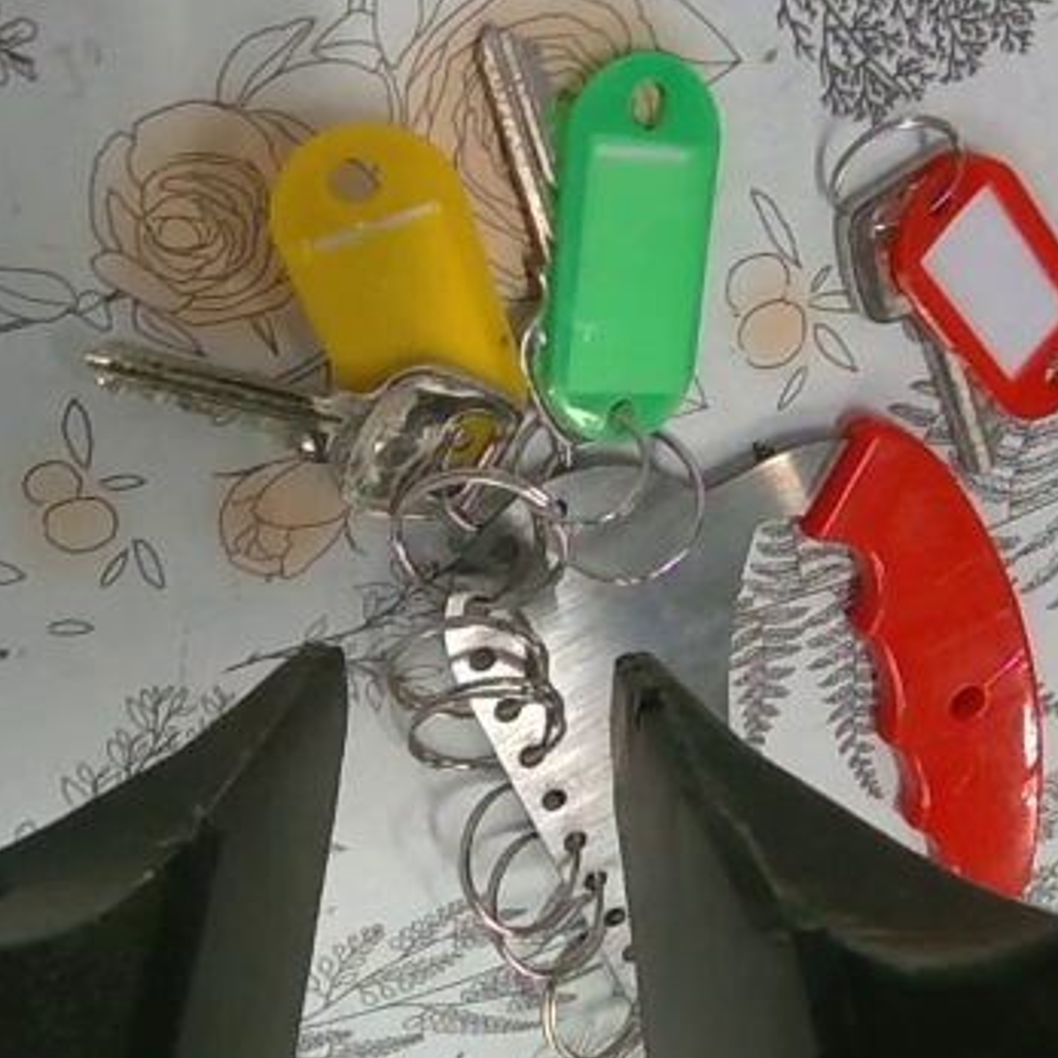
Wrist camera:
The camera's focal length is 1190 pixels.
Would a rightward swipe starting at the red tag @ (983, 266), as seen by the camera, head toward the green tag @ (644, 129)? No.
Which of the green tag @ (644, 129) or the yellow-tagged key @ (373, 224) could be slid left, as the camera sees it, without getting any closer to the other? The yellow-tagged key.
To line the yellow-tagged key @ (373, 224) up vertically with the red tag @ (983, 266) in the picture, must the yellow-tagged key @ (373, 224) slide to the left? No.
